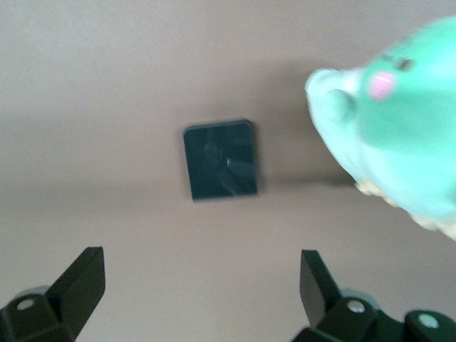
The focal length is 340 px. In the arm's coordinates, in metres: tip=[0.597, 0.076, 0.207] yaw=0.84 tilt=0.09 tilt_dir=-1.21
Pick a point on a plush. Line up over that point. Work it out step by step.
Plush: pixel (415, 144)
Where the gripper would land: (223, 155)
Offset right in the image ≈ 0.115 m
Offset up in the image ≈ 0.048 m
Image right, in the arm's axes = (cos(yaw), sin(yaw)) = (cos(0.84), sin(0.84)) = (0.667, 0.745)
Image up, in the arm's axes = (-sin(yaw), cos(yaw)) = (-0.745, 0.667)
Move = offset right * image right + offset up * image up = 0.115 * (0.667, 0.745) + 0.048 * (-0.745, 0.667) = (0.041, 0.118) m
Goal = tip + move = (0.597, 0.076) + (0.041, 0.118) = (0.638, 0.194) m
Distance to move = sqrt(0.041^2 + 0.118^2) = 0.125 m
Already lined up (within 0.02 m)? 0.125 >= 0.02, so no
